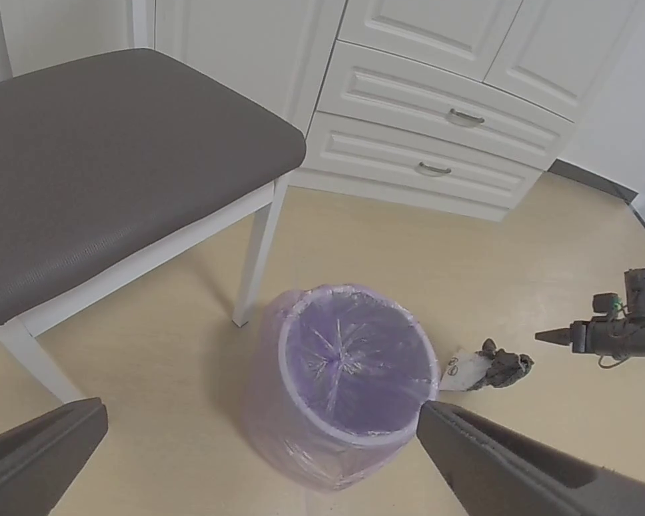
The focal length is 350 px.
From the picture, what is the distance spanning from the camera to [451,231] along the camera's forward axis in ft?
3.675

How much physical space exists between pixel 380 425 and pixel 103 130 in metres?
0.485

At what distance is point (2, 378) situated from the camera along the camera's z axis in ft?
1.455

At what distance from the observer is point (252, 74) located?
2.378 ft

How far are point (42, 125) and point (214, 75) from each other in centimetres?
52.7

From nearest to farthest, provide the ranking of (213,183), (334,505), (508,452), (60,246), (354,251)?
1. (508,452)
2. (60,246)
3. (213,183)
4. (334,505)
5. (354,251)

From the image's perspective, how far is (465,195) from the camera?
3.636 feet

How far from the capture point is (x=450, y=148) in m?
0.949

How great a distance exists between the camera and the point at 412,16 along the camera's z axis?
2.164ft

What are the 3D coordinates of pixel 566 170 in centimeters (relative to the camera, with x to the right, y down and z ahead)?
(142.8, -47.7, 179.7)

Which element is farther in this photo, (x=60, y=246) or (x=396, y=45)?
(x=396, y=45)

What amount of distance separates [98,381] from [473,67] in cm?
106.8

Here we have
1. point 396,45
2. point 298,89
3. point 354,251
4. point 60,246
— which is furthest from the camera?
point 354,251

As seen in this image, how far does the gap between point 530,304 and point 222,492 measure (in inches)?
38.69

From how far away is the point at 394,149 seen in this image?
941mm

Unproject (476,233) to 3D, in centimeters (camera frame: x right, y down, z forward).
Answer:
(52.9, -8.0, 115.7)

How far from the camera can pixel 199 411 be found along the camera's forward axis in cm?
55.6

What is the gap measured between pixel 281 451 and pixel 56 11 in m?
0.966

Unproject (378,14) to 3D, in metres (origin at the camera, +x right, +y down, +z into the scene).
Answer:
(0.140, -0.518, 0.649)

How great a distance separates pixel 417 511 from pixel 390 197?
0.843m

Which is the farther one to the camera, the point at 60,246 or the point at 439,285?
the point at 439,285

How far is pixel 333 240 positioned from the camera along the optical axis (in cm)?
92.7
